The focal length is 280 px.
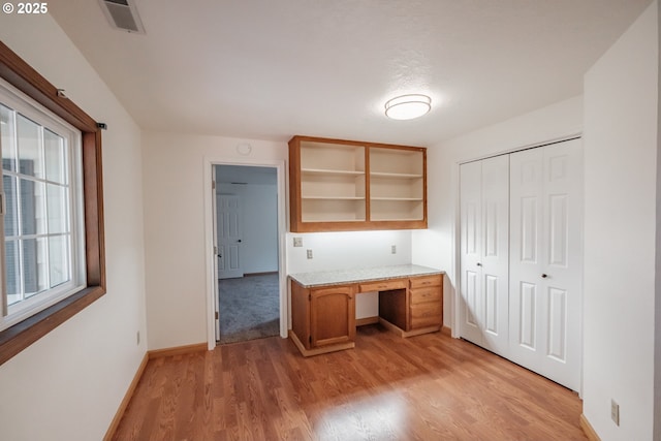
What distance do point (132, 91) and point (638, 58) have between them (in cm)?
300

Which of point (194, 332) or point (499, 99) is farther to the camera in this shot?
point (194, 332)

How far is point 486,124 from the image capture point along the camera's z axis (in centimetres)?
287

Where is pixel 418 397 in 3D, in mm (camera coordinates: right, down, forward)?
(714, 1427, 2295)

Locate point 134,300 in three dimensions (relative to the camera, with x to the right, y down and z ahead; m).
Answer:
(-1.78, 0.72, 2.58)

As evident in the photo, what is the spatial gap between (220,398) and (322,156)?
2717 mm

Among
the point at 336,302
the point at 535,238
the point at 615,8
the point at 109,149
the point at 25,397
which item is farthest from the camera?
the point at 336,302

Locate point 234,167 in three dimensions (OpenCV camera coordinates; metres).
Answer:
(-2.01, -1.11, 5.98)

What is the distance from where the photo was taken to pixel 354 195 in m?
3.72

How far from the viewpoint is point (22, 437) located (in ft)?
3.43

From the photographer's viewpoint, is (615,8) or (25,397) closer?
(25,397)

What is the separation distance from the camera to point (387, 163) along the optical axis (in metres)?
3.91

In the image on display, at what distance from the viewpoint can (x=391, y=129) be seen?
303 cm

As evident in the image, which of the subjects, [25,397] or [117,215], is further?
[117,215]

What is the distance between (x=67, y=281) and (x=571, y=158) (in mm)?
3642

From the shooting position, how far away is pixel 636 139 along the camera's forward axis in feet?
4.66

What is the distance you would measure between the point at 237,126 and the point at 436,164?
243 centimetres

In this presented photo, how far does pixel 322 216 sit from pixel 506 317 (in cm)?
226

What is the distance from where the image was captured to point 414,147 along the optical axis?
3727mm

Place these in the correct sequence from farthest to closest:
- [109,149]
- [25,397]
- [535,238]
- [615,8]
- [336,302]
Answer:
[336,302] → [535,238] → [109,149] → [615,8] → [25,397]

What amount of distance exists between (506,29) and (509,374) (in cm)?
276

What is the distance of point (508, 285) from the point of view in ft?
9.33

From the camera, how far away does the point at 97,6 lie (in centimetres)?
121
